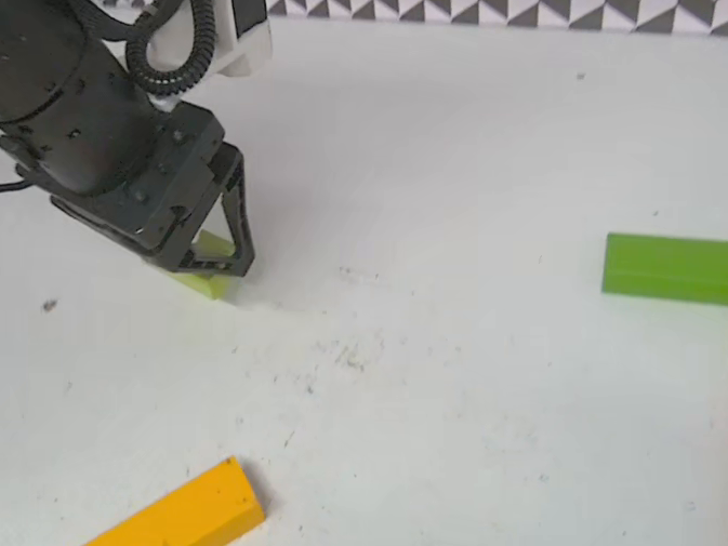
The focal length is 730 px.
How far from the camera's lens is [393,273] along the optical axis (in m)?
0.423

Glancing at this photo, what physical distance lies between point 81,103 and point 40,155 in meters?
0.031

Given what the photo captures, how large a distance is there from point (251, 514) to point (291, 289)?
137 millimetres

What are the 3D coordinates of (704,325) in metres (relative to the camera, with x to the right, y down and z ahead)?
(0.151, 0.022, 0.384)

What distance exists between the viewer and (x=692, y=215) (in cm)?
43.4

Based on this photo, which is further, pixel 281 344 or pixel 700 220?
pixel 700 220

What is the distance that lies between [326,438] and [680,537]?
5.52 inches

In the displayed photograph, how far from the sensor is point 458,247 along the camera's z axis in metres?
0.435

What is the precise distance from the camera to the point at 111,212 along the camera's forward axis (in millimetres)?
314

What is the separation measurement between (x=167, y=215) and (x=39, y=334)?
13.9 cm

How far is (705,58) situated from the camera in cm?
53.4

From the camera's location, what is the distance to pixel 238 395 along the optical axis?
0.367 metres

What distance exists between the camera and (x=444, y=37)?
60.9 centimetres

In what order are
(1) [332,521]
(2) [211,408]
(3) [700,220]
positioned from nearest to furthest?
(1) [332,521], (2) [211,408], (3) [700,220]

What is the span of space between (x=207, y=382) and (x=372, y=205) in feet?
0.512

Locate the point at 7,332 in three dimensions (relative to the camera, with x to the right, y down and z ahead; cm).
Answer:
(-21.8, 3.5, 41.1)

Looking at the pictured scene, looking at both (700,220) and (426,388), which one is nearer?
(426,388)

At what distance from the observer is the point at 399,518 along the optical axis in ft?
1.044

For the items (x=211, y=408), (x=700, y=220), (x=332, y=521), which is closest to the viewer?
(x=332, y=521)

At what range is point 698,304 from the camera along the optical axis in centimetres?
39.2

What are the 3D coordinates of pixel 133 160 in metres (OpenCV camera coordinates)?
(-0.104, -0.047, 0.313)

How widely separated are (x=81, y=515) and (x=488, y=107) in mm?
366
